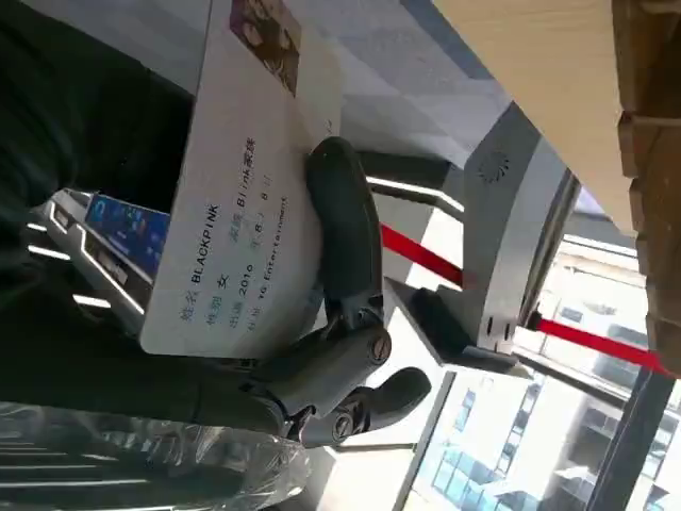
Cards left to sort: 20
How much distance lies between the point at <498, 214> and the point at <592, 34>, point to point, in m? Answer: 1.04
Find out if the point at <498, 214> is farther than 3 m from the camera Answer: no
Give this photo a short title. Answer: Robot hand holding a printed card
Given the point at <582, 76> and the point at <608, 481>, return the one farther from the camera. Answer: point at <608, 481>
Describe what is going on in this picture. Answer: A black mechanical hand holds a printed card with a small picture and text in Chinese and English. Behind it is a bright indoor space with large windows, a red barrier strap and a lit screen. The view is tilted, and a pale wooden surface shows at the upper right.
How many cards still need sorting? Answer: There are 20 cards left to sort.
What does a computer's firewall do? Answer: Filters network traffic
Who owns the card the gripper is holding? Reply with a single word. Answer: Unknown
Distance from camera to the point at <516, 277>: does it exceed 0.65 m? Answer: yes
